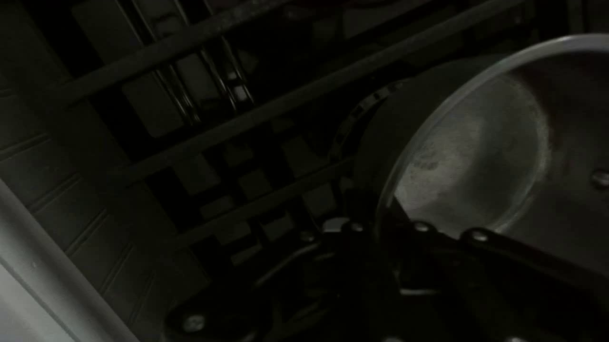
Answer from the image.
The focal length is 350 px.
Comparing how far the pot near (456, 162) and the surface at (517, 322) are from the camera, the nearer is the surface at (517, 322).
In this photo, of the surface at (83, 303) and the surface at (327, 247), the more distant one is the surface at (83, 303).
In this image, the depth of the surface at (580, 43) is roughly 12.3cm.
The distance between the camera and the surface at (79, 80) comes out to 17.1cm.
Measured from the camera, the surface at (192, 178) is 25.5cm away.
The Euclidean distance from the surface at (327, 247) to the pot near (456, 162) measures 13.1cm.
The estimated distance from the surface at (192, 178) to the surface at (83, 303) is 12.7cm.
